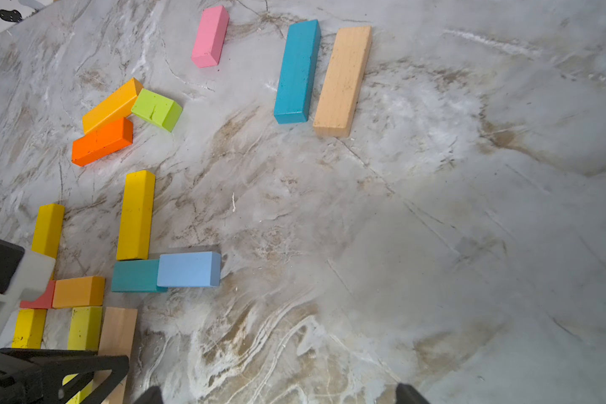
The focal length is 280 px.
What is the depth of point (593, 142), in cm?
17.9
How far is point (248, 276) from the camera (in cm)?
24.8
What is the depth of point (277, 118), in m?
0.262
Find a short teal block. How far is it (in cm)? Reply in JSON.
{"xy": [133, 275], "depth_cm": 27.9}
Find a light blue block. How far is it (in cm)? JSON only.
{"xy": [296, 81], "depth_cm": 25.8}
